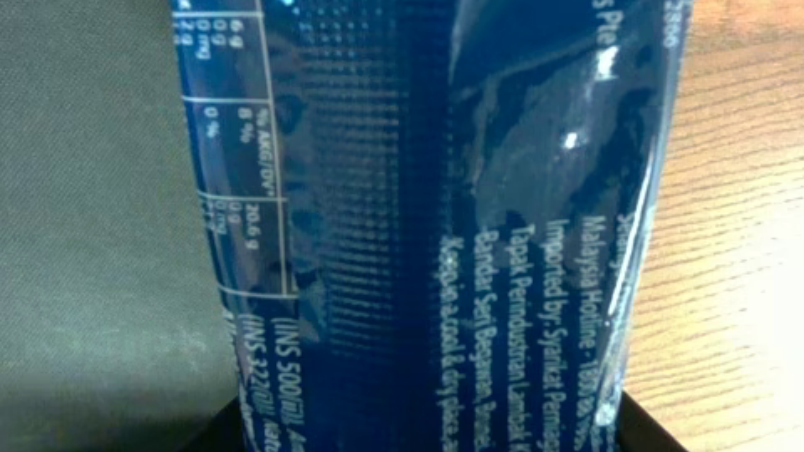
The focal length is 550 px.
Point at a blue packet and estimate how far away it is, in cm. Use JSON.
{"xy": [427, 35], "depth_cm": 5.1}
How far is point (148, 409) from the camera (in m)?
0.169
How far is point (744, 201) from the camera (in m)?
0.203
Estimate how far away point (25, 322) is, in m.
0.155
